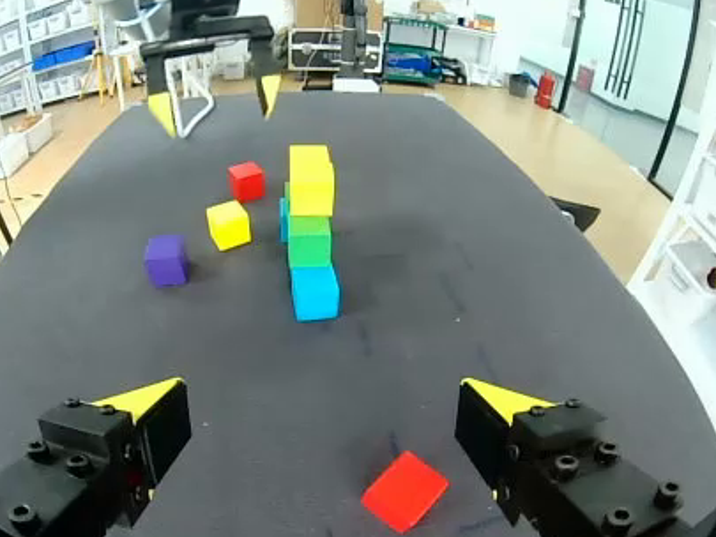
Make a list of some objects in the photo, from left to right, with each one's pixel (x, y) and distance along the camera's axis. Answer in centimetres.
1. white storage bin: [41, 131]; 237.9 cm
2. purple cube: [167, 264]; 27.5 cm
3. yellow cube: [228, 221]; 31.6 cm
4. red cube: [246, 181]; 37.9 cm
5. yellow cube: [301, 156]; 28.3 cm
6. green cube: [310, 239]; 26.1 cm
7. yellow cube: [312, 188]; 25.5 cm
8. blue cube: [315, 290]; 26.1 cm
9. red cube: [407, 490]; 15.2 cm

